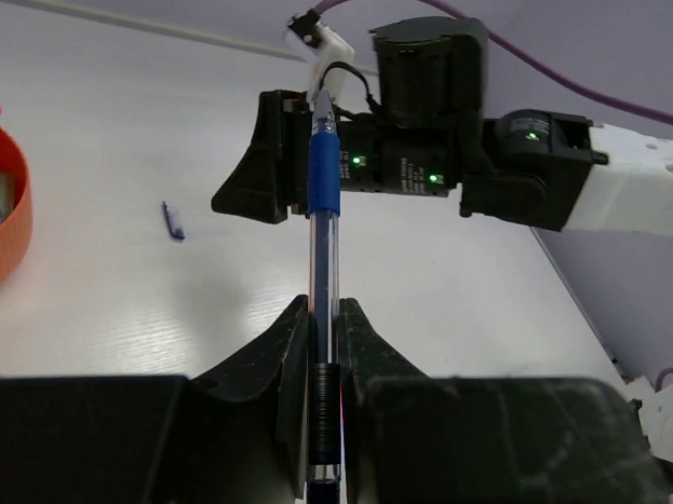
| nearest pick (pixel (x=200, y=10), pixel (x=670, y=441)) | pixel (x=670, y=441) |
| viewer distance to pixel (x=484, y=16) | 33.3 in |
| pixel (x=451, y=39) vs pixel (x=160, y=300) farther | pixel (x=160, y=300) |
| direct distance pixel (x=614, y=29)–pixel (x=451, y=39) | 27.0 in |
| real distance pixel (x=484, y=16) to pixel (x=200, y=10) | 21.8 in |
| sensor-to-pixel (x=614, y=29) distance | 28.3 in |
